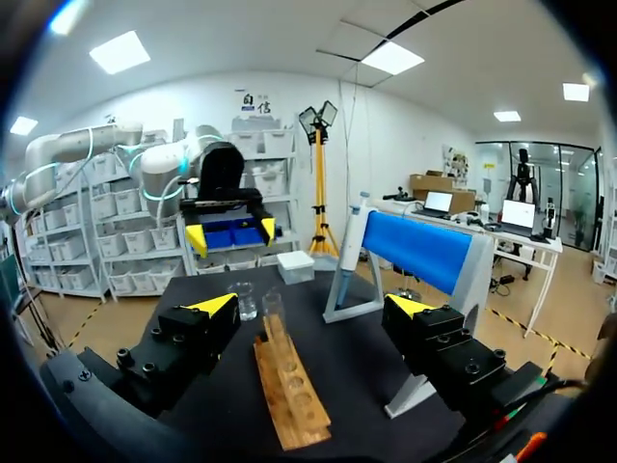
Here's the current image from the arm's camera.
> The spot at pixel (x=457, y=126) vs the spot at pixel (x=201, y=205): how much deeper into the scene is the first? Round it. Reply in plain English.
I'd say 329cm.
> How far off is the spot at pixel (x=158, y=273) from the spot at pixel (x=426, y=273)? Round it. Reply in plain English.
~221cm
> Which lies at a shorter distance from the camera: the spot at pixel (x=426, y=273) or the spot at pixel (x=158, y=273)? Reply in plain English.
It's the spot at pixel (x=426, y=273).
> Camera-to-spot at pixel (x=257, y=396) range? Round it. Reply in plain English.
Depth: 24cm.
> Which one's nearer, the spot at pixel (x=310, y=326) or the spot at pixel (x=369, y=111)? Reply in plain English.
The spot at pixel (x=310, y=326) is nearer the lens.
